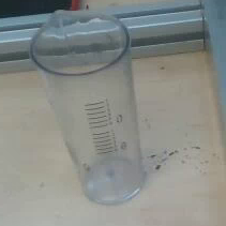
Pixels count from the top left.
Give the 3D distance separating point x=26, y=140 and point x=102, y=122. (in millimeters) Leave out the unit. 120
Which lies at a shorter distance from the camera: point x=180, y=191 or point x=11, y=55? point x=180, y=191
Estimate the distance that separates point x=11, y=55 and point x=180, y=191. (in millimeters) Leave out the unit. 180
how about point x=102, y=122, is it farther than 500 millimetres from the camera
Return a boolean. False
